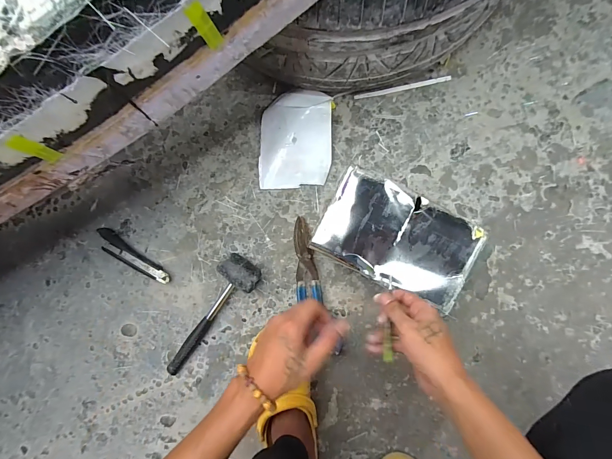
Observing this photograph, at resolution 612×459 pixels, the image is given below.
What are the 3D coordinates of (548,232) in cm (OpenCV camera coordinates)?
(44.5, 0.5, 56.2)

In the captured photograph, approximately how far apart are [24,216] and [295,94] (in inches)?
24.03

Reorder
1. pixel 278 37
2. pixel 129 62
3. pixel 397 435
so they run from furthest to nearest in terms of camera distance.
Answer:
pixel 397 435 → pixel 278 37 → pixel 129 62

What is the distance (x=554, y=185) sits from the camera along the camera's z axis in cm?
56.2

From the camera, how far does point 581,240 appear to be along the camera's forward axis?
557mm

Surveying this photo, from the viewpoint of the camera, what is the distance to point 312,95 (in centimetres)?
58.9

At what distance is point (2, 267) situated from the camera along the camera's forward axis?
2.079 ft

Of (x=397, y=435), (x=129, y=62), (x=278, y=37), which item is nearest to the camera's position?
(x=129, y=62)

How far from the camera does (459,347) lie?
0.56 metres

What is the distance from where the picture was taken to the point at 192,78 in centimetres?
37.4

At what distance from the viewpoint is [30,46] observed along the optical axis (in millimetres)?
285

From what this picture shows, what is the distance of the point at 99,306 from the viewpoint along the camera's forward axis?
0.60 m

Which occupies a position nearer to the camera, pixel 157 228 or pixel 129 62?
pixel 129 62

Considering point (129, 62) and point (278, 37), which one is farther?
point (278, 37)

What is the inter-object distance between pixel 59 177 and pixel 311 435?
53.9 centimetres

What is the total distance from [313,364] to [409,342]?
0.375ft

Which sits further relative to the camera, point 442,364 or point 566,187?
point 566,187

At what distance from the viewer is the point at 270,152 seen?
0.59 m

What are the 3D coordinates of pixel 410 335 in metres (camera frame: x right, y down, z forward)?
(0.121, 0.123, 0.354)

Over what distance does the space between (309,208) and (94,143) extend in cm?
35.0

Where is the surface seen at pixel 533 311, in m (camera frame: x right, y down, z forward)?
(0.413, 0.148, 0.555)

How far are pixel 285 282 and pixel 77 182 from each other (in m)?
0.36

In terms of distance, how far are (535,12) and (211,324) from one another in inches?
34.00
